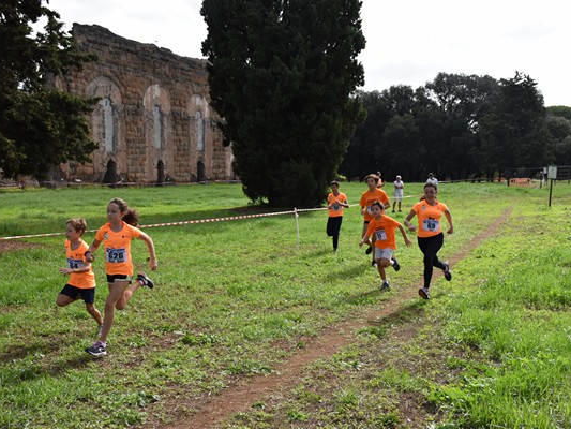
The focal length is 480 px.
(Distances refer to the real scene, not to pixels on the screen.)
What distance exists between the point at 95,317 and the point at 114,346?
1.58 feet

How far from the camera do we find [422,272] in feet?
31.8

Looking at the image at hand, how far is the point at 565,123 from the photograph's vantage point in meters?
69.4

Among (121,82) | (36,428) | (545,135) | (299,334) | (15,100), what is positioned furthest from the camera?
(545,135)

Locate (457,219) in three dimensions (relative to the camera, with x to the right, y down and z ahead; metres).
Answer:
(6.77, 0.19, 19.02)

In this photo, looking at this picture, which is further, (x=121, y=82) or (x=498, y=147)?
(x=498, y=147)

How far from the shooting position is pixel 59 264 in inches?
408

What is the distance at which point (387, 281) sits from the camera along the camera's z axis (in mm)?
8469

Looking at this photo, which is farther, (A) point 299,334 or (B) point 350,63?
(B) point 350,63

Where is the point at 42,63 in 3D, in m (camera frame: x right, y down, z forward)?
(-6.80, -4.21, 13.35)

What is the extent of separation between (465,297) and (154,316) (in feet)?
15.2

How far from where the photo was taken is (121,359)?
17.6 feet

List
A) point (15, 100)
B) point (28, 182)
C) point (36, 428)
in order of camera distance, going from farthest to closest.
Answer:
point (28, 182) → point (15, 100) → point (36, 428)

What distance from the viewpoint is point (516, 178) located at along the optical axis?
51.6 m

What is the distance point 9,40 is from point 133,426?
11.8 meters

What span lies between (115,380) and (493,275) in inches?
259

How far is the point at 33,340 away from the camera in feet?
19.4

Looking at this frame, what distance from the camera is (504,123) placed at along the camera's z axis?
58.0 meters

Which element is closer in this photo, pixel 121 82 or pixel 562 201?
pixel 562 201

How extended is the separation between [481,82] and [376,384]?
2951 inches

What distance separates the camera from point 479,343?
5393 mm

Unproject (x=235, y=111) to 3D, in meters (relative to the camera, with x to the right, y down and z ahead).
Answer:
(-2.41, -4.93, 22.93)

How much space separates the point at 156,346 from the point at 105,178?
4329 cm
